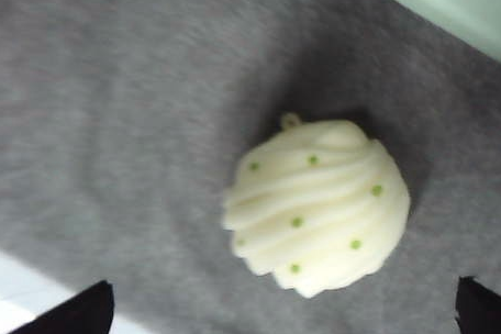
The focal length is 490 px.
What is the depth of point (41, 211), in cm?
18.3
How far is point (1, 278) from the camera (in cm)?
19.1
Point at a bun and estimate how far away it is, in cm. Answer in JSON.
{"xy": [314, 206], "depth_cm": 14.3}
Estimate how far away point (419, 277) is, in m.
0.18
